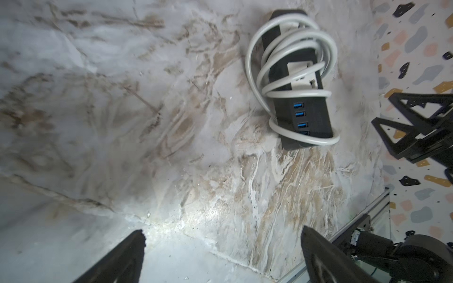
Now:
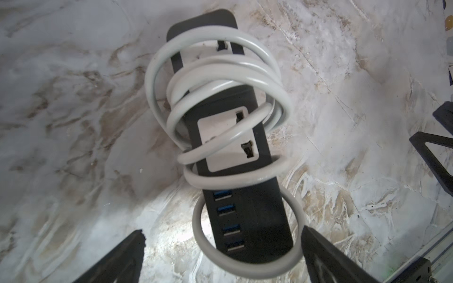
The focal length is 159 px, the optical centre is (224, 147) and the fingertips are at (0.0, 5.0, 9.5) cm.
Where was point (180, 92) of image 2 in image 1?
[286, 44]
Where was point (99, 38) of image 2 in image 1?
[218, 5]
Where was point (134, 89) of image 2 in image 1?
[232, 44]
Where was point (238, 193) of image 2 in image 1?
[307, 105]
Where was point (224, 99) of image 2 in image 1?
[301, 55]
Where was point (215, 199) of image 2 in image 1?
[294, 108]
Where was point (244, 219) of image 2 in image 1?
[310, 120]
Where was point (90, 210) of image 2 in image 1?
[202, 114]
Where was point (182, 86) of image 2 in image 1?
[288, 40]
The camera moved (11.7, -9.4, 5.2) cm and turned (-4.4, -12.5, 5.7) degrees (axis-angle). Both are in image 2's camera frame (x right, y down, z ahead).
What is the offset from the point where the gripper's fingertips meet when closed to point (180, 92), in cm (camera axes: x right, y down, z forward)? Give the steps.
Same point in image 1: (286, 44)
Lens distortion: small
Corrected for the turn = (286, 44) rotated by (4.4, 12.5, -5.7) degrees = (322, 3)
Disparity in x = 322 - 180 = 142 px
Pixels from centre = 322 - 224 = 98 px
Depth = (focal length · move right - pixels from centre · move ahead) / disparity = (159 · 11.7 - 98 · 5.2) / 142 = (1860.3 - 509.6) / 142 = 1350.7 / 142 = 9.5 cm
Right of the camera ≈ -2.6 cm
Down from the camera ≈ -3.1 cm
Offset = (right, down, depth) - fingertips = (-2.6, -3.1, 9.5) - (0.0, 5.0, 9.5) = (-2.6, -8.1, 0.0) cm
Would the fingertips close on that exact spot? no
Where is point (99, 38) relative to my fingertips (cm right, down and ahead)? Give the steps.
Same point in image 1: (218, 5)
Lens distortion: small
Corrected for the turn = (218, 5) rotated by (4.4, 12.5, -5.7) degrees = (238, -20)
Disparity in x = 238 - 99 = 139 px
Pixels from centre = 238 - 224 = 14 px
Depth = (focal length · move right - pixels from centre · move ahead) / disparity = (159 · 11.7 - 14 · 5.2) / 139 = (1860.3 - 72.8) / 139 = 1787.5 / 139 = 12.9 cm
Right of the camera ≈ -10.1 cm
Down from the camera ≈ -8.3 cm
Offset = (right, down, depth) - fingertips = (-10.1, -8.3, 12.9) - (0.0, 5.0, 9.5) = (-10.1, -13.3, 3.4) cm
Would the fingertips close on that exact spot? no
